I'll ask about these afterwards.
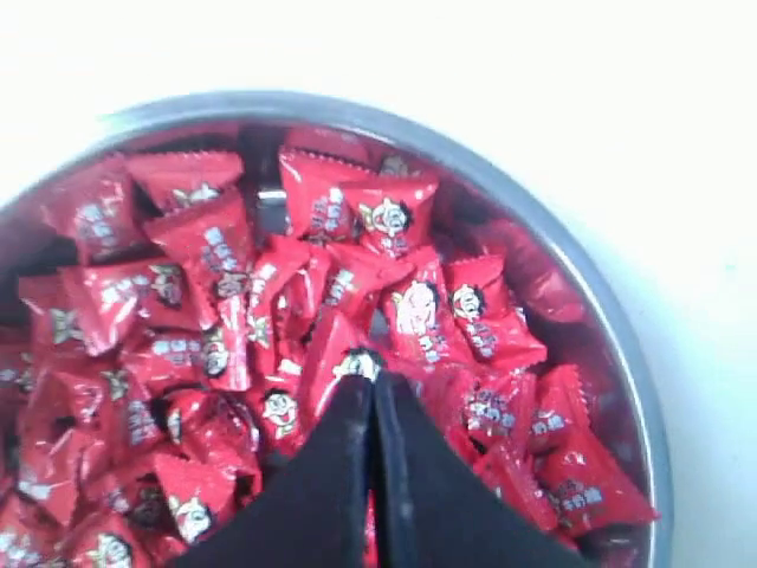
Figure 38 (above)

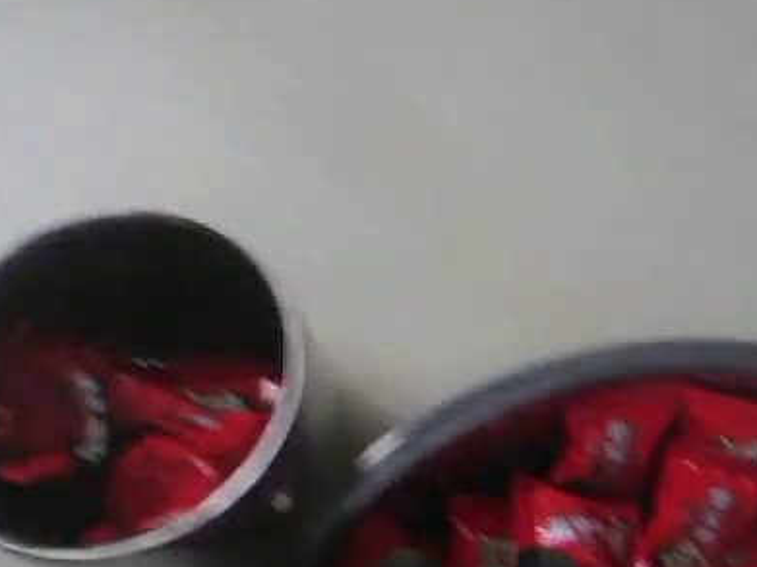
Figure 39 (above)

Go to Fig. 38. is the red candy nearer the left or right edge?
Left.
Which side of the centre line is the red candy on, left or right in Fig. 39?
Right.
